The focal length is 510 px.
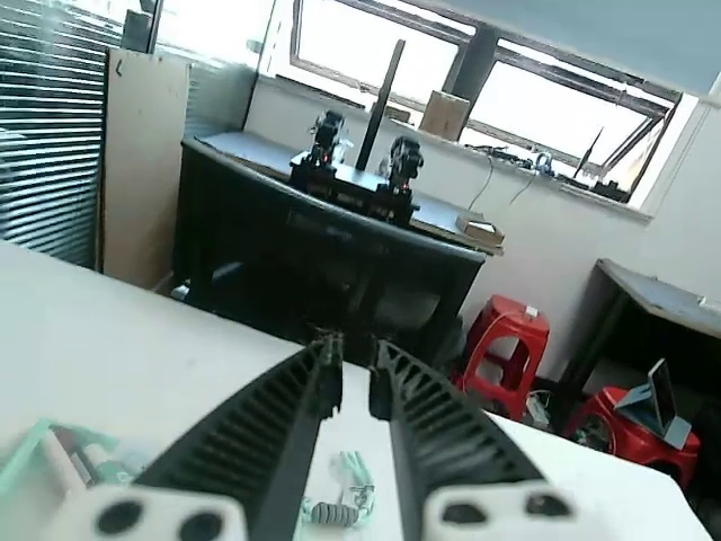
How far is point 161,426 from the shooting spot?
0.465m

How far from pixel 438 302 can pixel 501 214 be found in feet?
5.890

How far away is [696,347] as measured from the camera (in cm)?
235.8

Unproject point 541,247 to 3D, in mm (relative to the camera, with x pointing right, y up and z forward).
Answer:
(839, 117, 2510)

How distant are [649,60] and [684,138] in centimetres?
47.8

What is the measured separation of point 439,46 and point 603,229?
116.1 centimetres

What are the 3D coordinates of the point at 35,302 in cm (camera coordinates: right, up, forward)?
(-37.1, -3.5, 56.3)

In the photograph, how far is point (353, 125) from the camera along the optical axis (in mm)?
2419

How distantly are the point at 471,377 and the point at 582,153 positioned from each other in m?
1.194

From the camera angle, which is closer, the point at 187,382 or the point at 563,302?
the point at 187,382

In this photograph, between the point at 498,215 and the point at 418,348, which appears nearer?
the point at 418,348

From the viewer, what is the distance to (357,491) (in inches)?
18.76

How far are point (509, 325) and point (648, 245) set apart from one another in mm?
805

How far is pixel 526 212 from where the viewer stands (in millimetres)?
2467

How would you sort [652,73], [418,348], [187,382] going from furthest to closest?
[652,73] → [418,348] → [187,382]

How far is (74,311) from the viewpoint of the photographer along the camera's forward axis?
22.52 inches

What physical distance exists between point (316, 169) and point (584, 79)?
1.506 metres

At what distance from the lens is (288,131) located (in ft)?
8.069

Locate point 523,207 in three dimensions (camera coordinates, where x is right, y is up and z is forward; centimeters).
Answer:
(73.6, 30.6, 246.2)

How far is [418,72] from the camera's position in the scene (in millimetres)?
2424

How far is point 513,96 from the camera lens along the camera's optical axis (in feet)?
7.867

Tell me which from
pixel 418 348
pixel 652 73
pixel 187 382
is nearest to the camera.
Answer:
pixel 187 382

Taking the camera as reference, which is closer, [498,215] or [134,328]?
[134,328]
